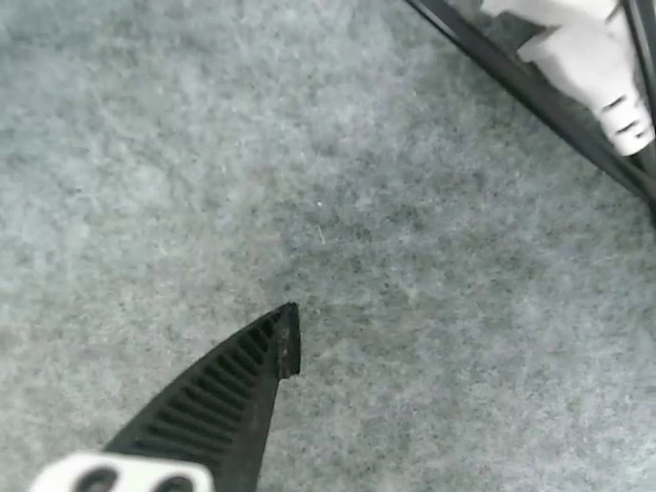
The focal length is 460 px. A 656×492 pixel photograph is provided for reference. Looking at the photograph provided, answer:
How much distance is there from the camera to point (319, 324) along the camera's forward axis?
127 millimetres

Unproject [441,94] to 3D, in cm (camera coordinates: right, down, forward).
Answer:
(2.6, -3.8, 11.7)

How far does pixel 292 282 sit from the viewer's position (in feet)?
0.41

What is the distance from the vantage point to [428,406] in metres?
0.14

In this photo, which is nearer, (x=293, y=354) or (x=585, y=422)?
(x=293, y=354)

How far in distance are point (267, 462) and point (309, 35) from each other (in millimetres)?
116

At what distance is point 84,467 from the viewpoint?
0.233ft

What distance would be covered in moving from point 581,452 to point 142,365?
0.436ft

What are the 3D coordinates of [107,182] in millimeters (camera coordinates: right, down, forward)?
(-57, -16, 115)

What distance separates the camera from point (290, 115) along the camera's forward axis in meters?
0.12

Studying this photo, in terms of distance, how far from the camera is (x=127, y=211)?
11.6 centimetres

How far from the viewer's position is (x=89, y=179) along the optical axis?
0.11m

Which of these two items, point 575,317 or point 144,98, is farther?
point 575,317

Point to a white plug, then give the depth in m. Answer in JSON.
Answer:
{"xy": [595, 62], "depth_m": 0.108}

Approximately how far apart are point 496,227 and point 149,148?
0.09m

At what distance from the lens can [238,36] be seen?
0.362ft
